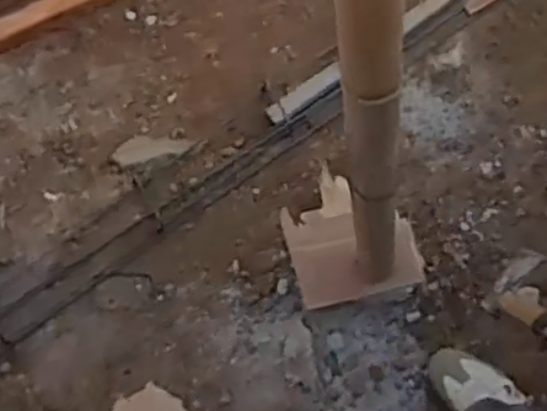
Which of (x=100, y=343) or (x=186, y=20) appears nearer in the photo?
(x=100, y=343)

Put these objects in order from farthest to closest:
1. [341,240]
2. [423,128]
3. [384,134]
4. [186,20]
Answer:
[186,20] > [423,128] > [341,240] > [384,134]

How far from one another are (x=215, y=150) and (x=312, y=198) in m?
0.24

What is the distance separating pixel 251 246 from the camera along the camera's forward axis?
157.0cm

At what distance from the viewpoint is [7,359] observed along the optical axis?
153.0 centimetres

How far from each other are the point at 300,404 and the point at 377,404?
143 millimetres

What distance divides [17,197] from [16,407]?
17.18 inches

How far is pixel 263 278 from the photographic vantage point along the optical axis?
1534 millimetres

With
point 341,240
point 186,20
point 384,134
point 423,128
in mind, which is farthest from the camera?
point 186,20

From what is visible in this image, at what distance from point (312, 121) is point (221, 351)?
509 millimetres

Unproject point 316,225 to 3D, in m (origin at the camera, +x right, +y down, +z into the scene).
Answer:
(0.085, 0.038, 1.464)

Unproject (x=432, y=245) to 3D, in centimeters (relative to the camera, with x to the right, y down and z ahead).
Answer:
(32.4, 8.1, 152.6)

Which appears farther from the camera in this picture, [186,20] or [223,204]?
[186,20]

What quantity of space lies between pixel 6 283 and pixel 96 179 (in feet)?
0.89

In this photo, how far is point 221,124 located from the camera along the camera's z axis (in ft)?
5.46

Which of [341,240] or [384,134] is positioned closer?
[384,134]

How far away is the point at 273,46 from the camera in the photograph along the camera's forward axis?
1.74 meters

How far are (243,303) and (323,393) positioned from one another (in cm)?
23.6

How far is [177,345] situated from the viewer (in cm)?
150.1

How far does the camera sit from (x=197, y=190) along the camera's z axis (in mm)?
1606

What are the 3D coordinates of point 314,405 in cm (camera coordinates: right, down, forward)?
(7.8, 36.5, 142.7)

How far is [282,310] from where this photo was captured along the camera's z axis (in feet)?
4.90

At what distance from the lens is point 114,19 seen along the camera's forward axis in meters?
1.77
